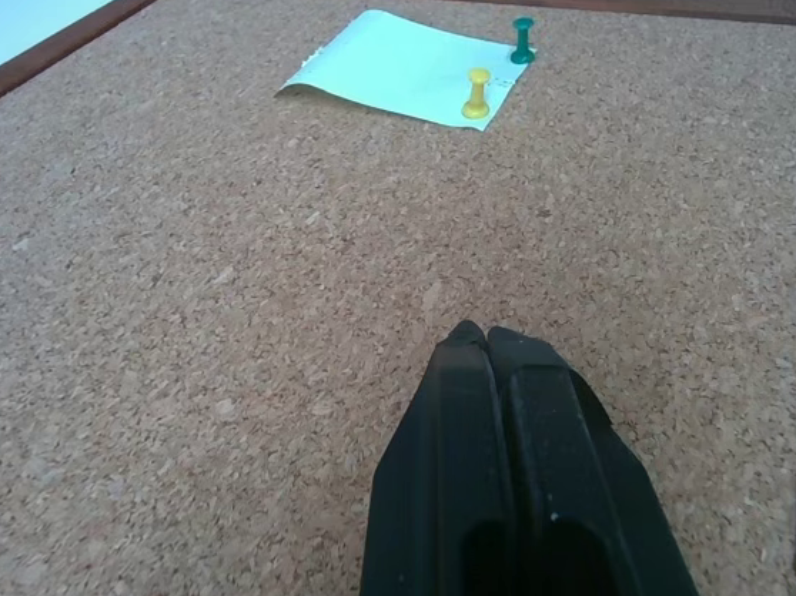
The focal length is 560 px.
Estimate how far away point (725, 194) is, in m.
0.130
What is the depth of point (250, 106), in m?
0.177
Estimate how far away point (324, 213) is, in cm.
14.0
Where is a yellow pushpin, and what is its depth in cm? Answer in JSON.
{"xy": [477, 109], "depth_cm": 16.0}
